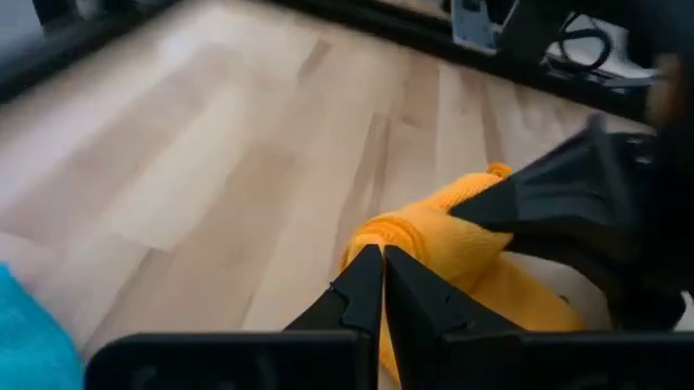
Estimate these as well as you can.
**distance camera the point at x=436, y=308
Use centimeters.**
It's about 6.6 centimeters away.

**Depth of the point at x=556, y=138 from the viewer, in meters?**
It's 0.349 meters away.

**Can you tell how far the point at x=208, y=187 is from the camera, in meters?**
Roughly 0.214 meters from the viewpoint.

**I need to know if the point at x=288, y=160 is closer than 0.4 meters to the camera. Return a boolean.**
true

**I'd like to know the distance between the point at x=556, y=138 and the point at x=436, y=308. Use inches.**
They're about 13.8 inches apart.

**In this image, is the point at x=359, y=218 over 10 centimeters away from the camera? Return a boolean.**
true

